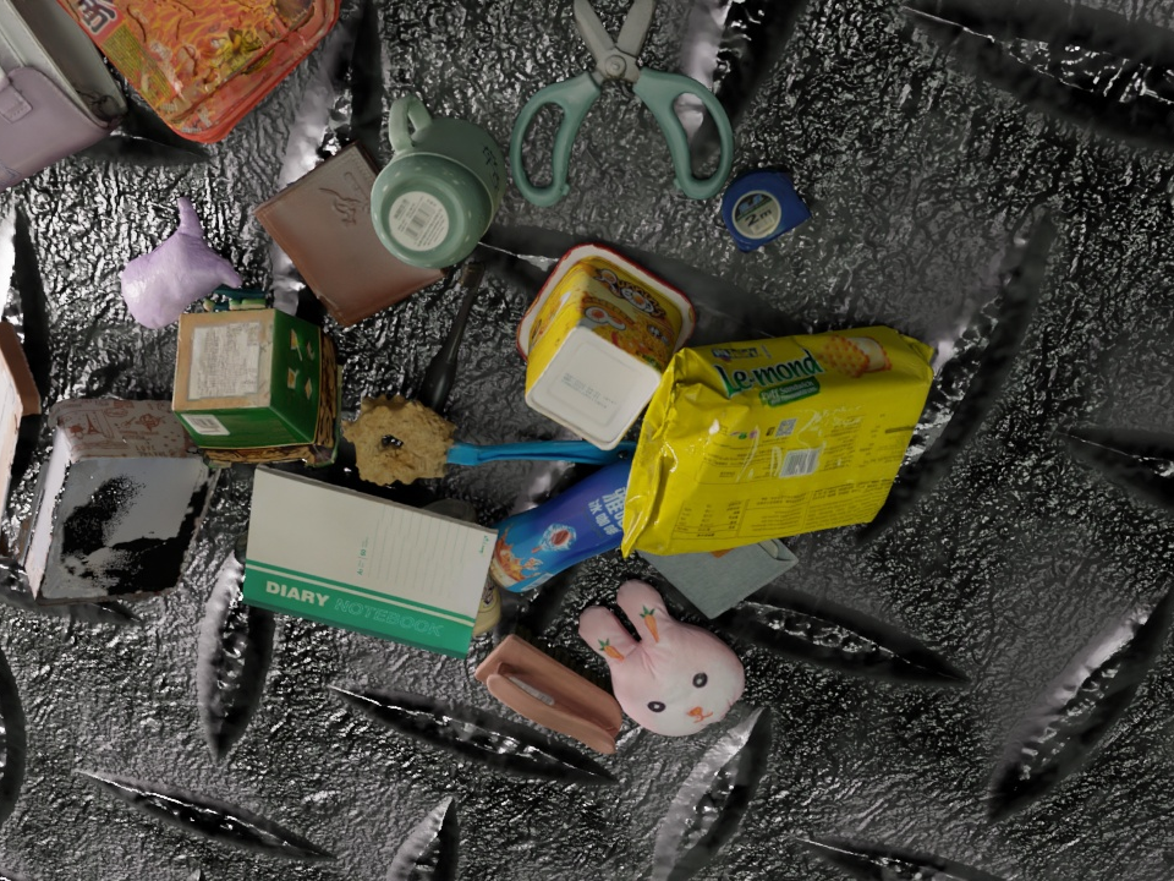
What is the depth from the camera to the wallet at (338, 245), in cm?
86.8
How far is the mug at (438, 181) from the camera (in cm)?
79.3
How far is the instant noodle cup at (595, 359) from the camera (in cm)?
83.2
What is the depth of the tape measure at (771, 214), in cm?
80.8
